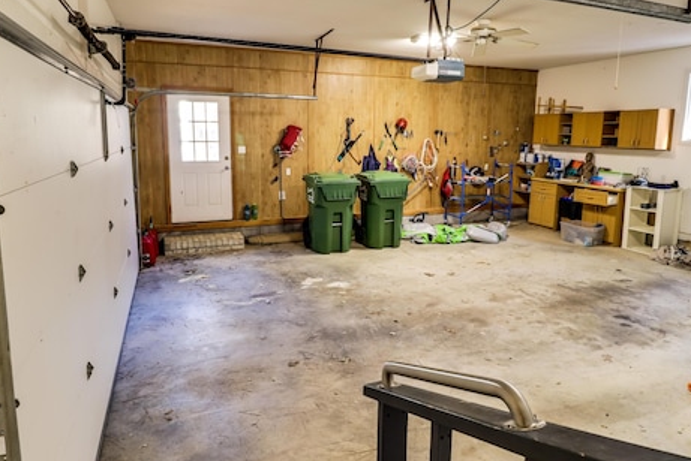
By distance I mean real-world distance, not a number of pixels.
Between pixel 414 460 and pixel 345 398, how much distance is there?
2.12ft

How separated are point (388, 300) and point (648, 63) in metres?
5.55

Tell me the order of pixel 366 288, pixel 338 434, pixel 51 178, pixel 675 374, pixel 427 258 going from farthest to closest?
pixel 427 258, pixel 366 288, pixel 675 374, pixel 338 434, pixel 51 178

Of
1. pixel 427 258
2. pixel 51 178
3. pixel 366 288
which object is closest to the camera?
pixel 51 178

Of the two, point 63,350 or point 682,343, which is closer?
point 63,350

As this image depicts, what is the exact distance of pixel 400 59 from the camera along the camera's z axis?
7357 mm

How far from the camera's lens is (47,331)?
1.64 metres

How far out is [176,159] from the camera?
6.27 m

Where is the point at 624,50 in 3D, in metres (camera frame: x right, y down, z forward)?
(4.06, -2.64, 6.54)

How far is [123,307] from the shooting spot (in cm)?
376

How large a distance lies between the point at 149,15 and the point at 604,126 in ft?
22.4

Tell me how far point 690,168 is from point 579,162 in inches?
69.0

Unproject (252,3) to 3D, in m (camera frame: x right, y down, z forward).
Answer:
(-0.89, -2.18, 4.24)

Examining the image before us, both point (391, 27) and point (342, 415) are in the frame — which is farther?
point (391, 27)

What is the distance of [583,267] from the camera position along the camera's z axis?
5817 millimetres

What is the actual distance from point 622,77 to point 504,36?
3778 millimetres

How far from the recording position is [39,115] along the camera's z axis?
66.1 inches

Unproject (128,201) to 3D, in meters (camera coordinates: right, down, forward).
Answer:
(-2.22, -0.31, 4.62)

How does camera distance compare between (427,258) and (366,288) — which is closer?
(366,288)

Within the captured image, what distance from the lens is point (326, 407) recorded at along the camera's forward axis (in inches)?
112

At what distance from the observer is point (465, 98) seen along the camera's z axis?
8146 mm

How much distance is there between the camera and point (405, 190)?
6571mm

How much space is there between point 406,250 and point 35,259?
534 cm
